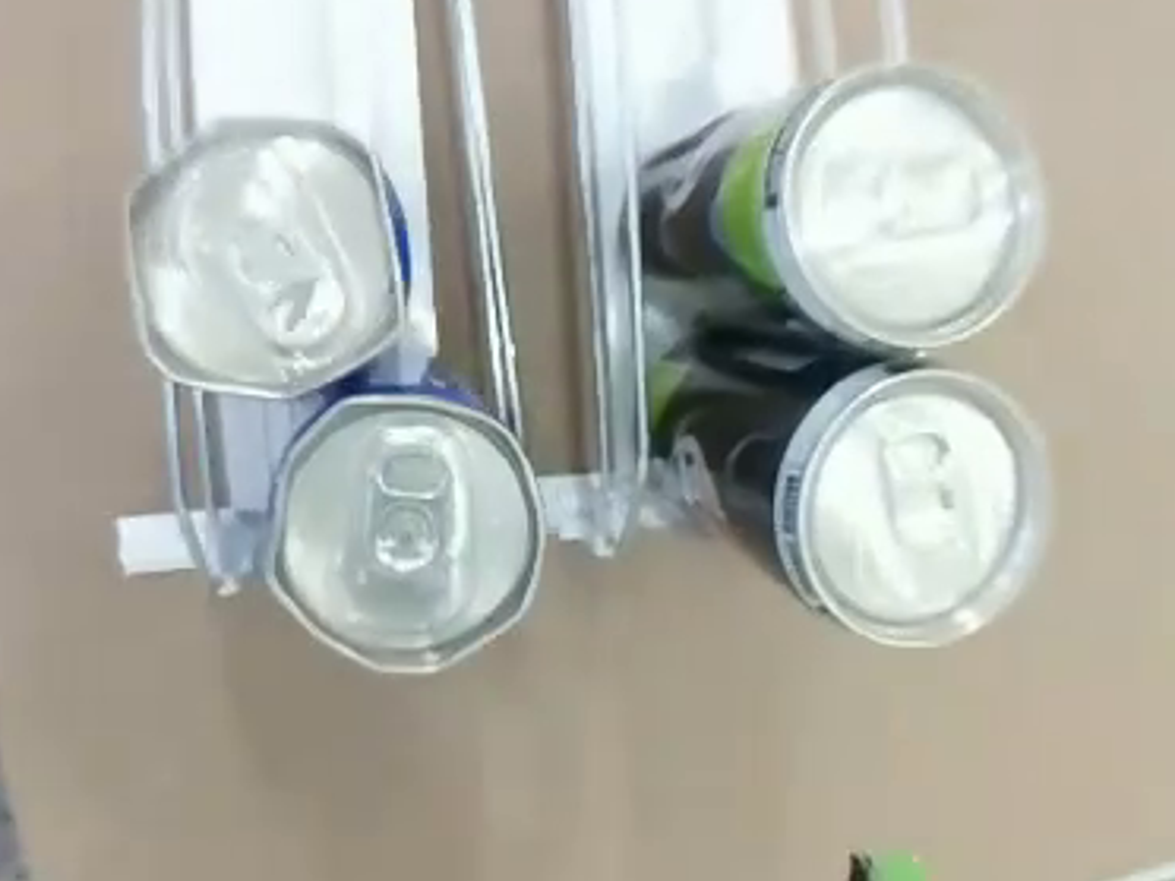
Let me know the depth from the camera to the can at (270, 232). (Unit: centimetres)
18.5
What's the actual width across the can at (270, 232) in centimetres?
4.7
